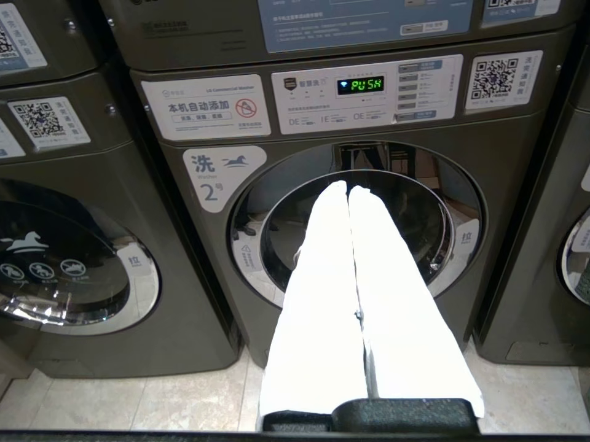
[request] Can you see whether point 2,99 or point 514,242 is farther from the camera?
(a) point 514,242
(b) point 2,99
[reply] (a)
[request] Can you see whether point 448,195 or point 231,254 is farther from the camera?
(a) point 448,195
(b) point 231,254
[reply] (b)
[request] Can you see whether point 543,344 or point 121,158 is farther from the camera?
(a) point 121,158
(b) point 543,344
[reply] (b)
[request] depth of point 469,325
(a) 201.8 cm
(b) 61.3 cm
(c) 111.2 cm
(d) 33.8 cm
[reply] (c)
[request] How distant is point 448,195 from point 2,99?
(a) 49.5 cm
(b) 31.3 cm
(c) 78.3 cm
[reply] (c)
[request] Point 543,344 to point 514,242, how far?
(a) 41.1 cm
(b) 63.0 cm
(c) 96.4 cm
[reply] (a)
